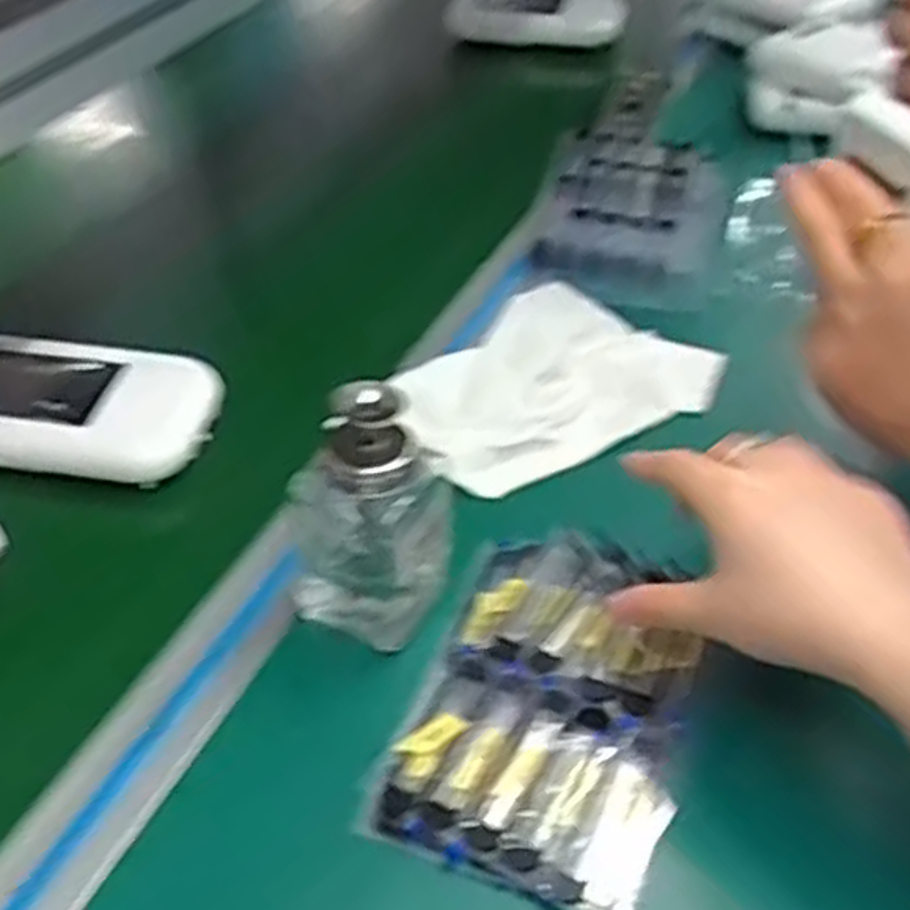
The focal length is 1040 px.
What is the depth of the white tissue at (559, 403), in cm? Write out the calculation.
Opposite edges: (440, 472), (721, 353)
Physical span ≈ 17.7 cm
Span in the image = √((721 − 440)² + (472 − 353)²) = 305 px
Distance = focal length × physical span / span in the image = 1040 × 17.7 / 305 = 60.4 cm
